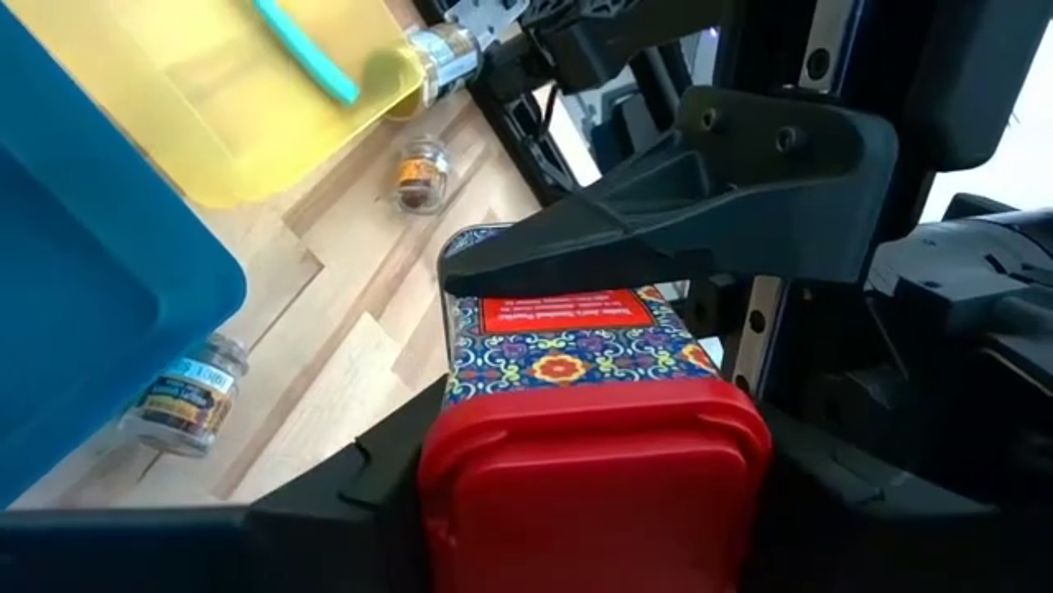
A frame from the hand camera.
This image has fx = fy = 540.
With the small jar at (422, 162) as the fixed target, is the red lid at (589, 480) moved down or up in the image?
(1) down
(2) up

2

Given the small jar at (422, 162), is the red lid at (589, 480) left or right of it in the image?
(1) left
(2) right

2

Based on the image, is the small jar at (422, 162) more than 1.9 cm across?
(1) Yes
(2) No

1

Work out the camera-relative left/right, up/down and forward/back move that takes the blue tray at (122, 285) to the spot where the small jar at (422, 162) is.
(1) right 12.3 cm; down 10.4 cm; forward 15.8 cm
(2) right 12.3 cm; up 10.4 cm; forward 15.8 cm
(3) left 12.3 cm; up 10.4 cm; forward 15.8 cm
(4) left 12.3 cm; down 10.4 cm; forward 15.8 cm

2

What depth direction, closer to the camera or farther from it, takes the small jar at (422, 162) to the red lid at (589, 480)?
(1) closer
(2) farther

1

